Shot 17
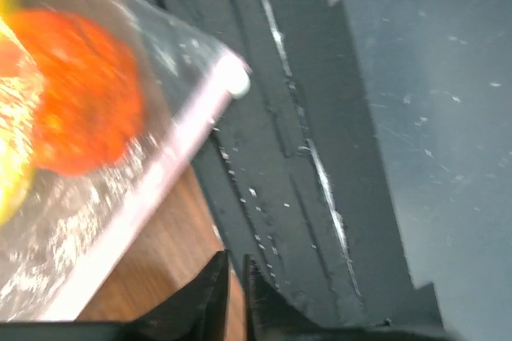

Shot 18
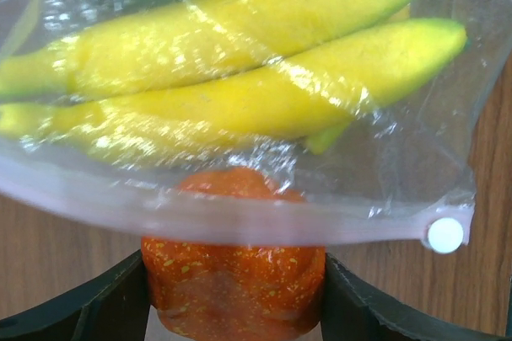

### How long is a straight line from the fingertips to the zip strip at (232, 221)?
Estimated at 4.1 cm.

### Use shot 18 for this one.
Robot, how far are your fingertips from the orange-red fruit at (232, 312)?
approx 3.4 cm

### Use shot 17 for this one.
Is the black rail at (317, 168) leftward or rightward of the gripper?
Right, as far as I can tell.

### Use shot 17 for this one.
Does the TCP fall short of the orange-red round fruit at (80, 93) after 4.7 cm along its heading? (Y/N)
Y.

